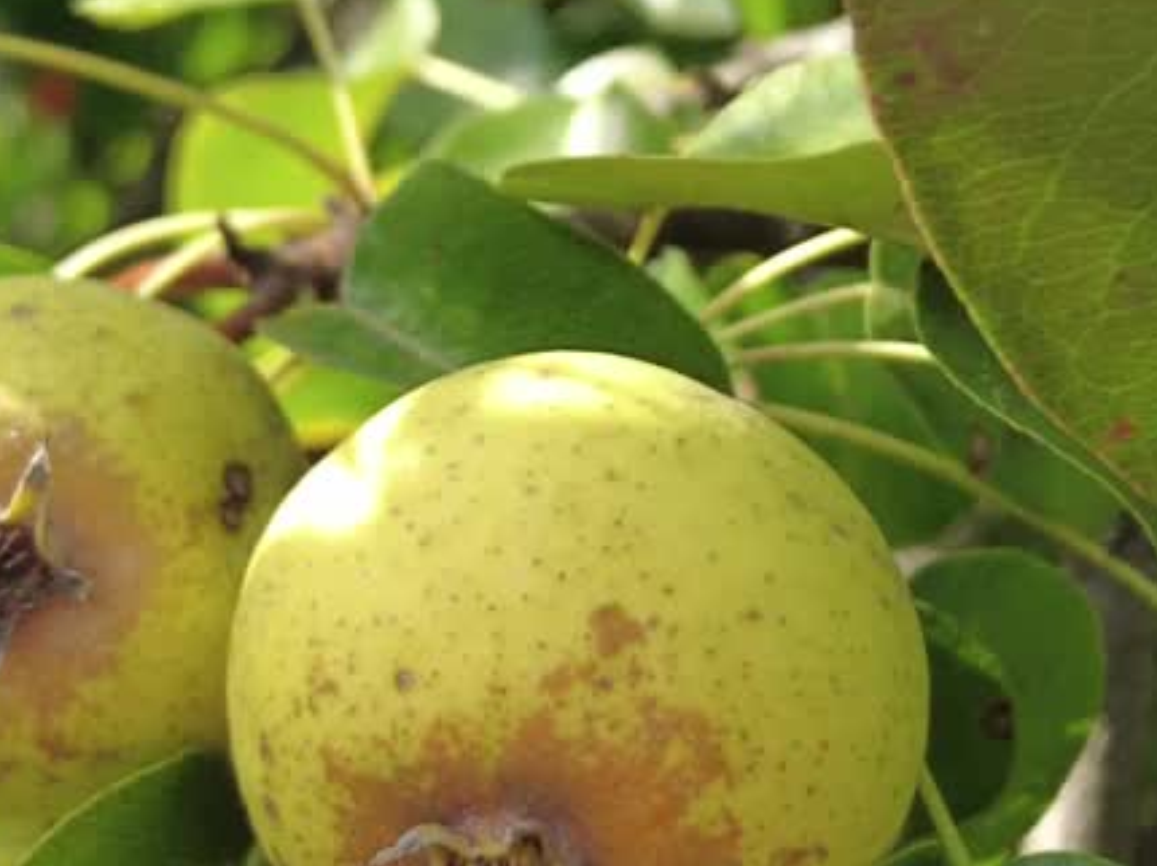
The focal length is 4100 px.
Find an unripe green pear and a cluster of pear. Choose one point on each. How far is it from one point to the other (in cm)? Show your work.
Unripe green pear: pixel (577, 697), depth ≈ 22.8 cm
Cluster of pear: pixel (334, 627), depth ≈ 23.1 cm
Gap in the image plane ≈ 1.4 cm
Depth gap = 23.1 − 22.8 = 0.3 cm
Straight-line distance = √(gap in the image plane² + depth gap²) = √(1.4² + 0.3²) = 1.4 cm
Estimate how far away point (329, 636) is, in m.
0.231
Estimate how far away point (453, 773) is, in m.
0.229
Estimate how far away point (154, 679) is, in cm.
25.4
